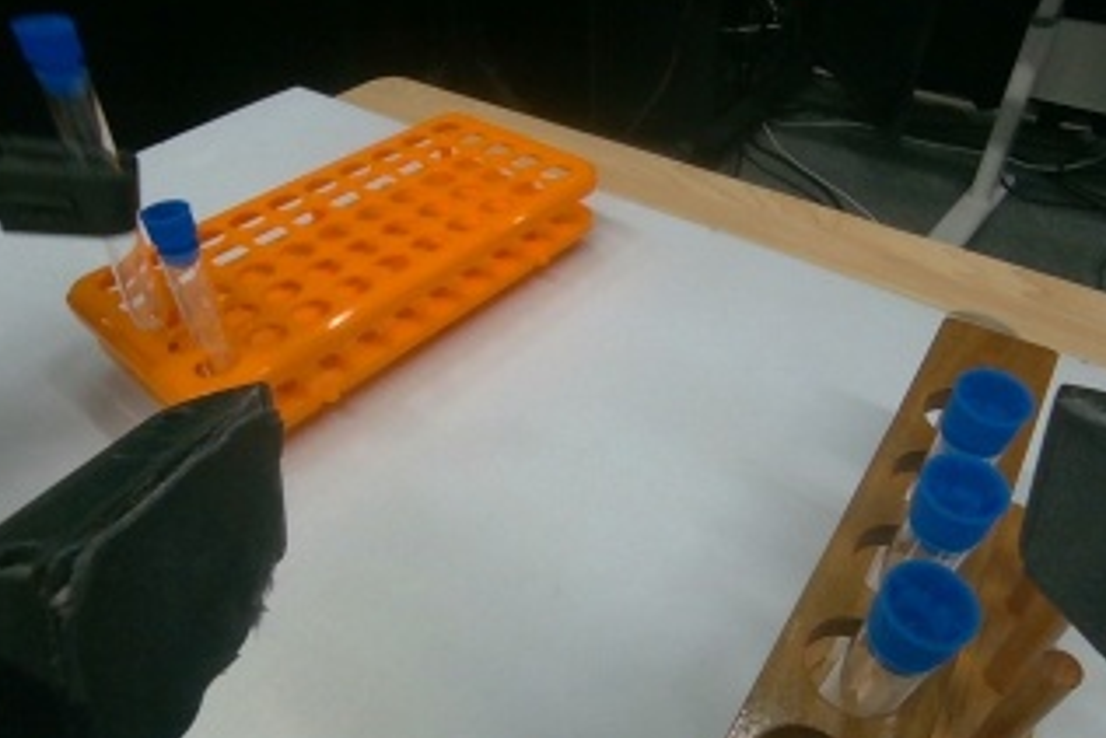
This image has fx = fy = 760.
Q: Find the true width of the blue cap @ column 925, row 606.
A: 2.0 centimeters
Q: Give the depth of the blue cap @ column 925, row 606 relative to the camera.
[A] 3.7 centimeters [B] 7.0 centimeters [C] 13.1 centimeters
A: [C]
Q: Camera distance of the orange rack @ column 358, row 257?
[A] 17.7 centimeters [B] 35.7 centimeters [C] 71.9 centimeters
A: [B]
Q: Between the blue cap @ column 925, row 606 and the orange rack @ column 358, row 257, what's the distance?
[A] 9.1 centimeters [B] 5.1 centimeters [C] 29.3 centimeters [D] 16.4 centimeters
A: [C]
